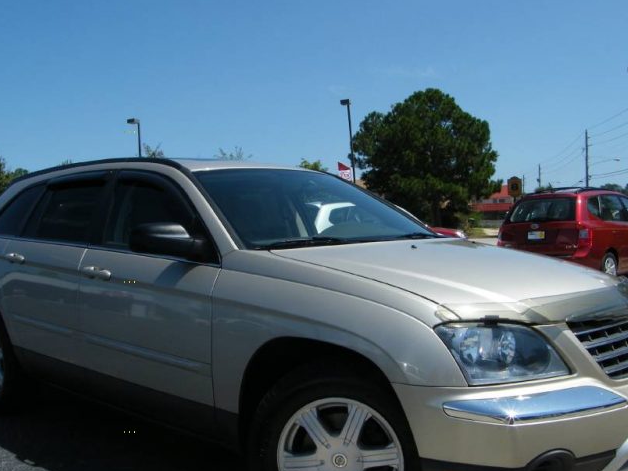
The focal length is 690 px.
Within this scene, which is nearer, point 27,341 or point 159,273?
point 159,273

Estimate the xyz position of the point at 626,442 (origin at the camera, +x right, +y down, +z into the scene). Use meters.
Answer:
(1.18, 0.78, 2.60)

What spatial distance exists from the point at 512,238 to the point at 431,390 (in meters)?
9.08

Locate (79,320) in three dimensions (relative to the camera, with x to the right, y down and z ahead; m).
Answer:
(-1.32, 0.48, 3.93)

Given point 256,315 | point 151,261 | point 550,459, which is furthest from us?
point 151,261

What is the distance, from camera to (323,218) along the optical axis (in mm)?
3929

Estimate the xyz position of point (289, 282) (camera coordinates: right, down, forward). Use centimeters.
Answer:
(-10, 20, 297)

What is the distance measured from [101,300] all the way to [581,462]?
2.52 metres

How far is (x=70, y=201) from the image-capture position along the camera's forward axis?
4.48 meters

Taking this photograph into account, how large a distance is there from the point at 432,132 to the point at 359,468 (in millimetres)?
41276

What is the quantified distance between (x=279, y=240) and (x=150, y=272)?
2.24 feet

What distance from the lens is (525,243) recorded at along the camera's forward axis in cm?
1078

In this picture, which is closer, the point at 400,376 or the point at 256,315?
the point at 400,376

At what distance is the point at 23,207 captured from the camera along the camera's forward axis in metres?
4.96

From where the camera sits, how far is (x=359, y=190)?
4580 millimetres

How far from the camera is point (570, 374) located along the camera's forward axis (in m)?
2.58

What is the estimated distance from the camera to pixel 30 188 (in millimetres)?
5032

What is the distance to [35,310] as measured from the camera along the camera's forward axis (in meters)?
4.33

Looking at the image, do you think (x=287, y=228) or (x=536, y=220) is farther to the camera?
(x=536, y=220)

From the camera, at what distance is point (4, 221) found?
508 centimetres

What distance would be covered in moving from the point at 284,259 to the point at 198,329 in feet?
1.74

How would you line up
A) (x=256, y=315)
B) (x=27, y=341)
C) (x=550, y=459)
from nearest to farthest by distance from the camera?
(x=550, y=459), (x=256, y=315), (x=27, y=341)

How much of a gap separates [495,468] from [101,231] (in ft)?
8.65
